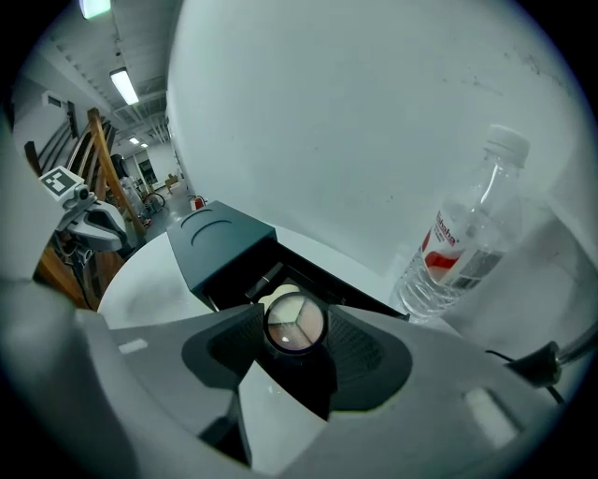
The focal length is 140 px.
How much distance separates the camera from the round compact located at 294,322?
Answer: 9.4 cm
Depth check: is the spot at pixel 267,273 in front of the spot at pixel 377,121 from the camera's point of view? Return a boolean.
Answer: False
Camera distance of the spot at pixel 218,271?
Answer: 16.7 cm
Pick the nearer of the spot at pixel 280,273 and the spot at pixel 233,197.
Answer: The spot at pixel 280,273
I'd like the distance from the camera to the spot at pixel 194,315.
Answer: 18.1 cm
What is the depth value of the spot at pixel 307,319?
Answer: 9.6 cm
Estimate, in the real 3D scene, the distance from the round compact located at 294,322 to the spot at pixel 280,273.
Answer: 12.4 cm
